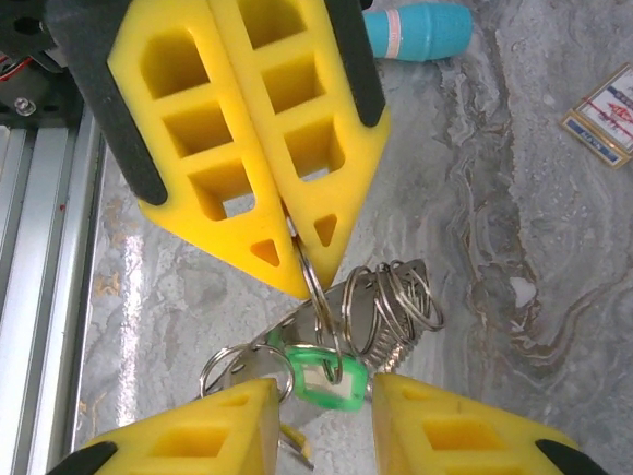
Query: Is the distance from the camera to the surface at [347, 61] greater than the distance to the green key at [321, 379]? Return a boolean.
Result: False
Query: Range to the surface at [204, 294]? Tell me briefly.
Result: About 11.0 inches.
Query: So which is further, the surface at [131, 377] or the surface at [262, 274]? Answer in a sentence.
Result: I think the surface at [131, 377].
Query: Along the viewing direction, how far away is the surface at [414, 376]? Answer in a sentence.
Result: It's roughly 10.6 inches from the lens.
